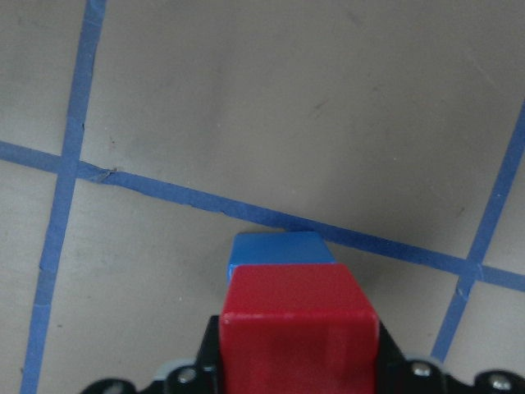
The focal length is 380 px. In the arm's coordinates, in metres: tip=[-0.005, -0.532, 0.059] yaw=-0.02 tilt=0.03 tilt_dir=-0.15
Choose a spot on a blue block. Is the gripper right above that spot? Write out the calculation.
Blue block: pixel (278, 249)
Where the gripper would land: (292, 334)
Offset right in the image ~ -0.003 m
Offset up in the image ~ 0.029 m
Image right, in the arm's axes = (cos(yaw), sin(yaw)) = (cos(-0.02), sin(-0.02)) = (1.000, -0.020)
Image up, in the arm's axes = (-sin(yaw), cos(yaw)) = (0.020, 1.000)
Move = offset right * image right + offset up * image up = -0.003 * (1.000, -0.020) + 0.029 * (0.020, 1.000) = (-0.002, 0.029) m
New position = tip + move = (-0.005, -0.532) + (-0.002, 0.029) = (-0.007, -0.503) m
Length of the move = sqrt((-0.002)**2 + 0.029**2) = 0.029 m
Lined up (within 0.02 m)? 0.029 >= 0.02, so no
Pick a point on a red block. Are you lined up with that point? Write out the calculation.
Red block: pixel (299, 329)
Where the gripper would land: (292, 334)
Offset right in the image ~ 0.000 m
Offset up in the image ~ 0.018 m
Image right, in the arm's axes = (cos(yaw), sin(yaw)) = (cos(-0.02), sin(-0.02)) = (1.000, -0.020)
Image up, in the arm's axes = (-sin(yaw), cos(yaw)) = (0.020, 1.000)
Move = offset right * image right + offset up * image up = 0.000 * (1.000, -0.020) + 0.018 * (0.020, 1.000) = (0.000, 0.018) m
New position = tip + move = (-0.005, -0.532) + (0.000, 0.018) = (-0.005, -0.514) m
Length of the move = sqrt(0.000**2 + 0.018**2) = 0.018 m
Lined up (within 0.02 m)? 0.018 < 0.02, so yes
